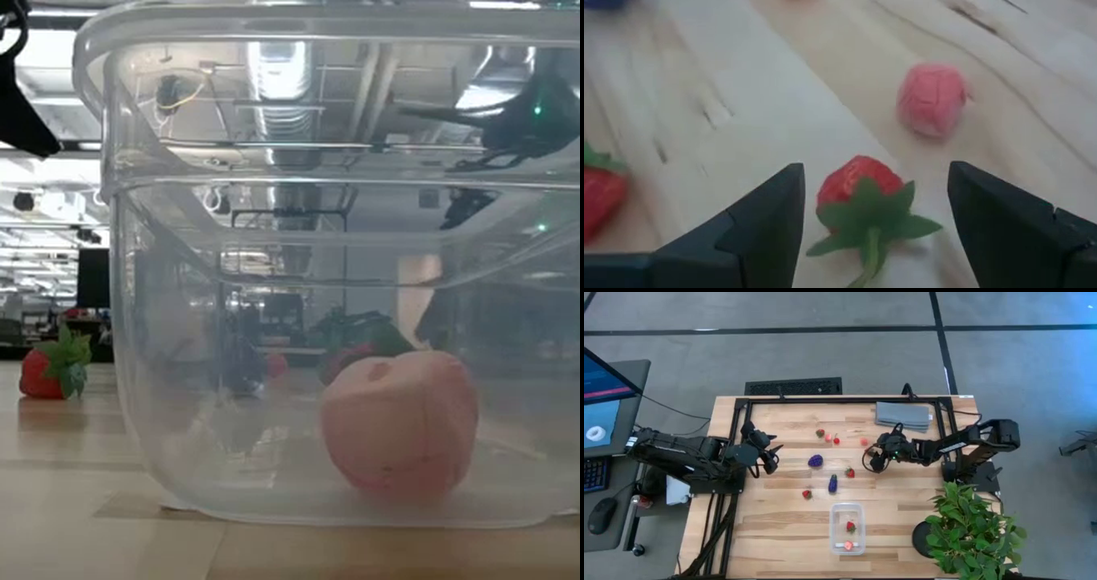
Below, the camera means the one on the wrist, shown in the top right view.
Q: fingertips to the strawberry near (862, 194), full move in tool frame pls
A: 0.2 inches to the left / 0.3 inches down / 0.0 inches forward.
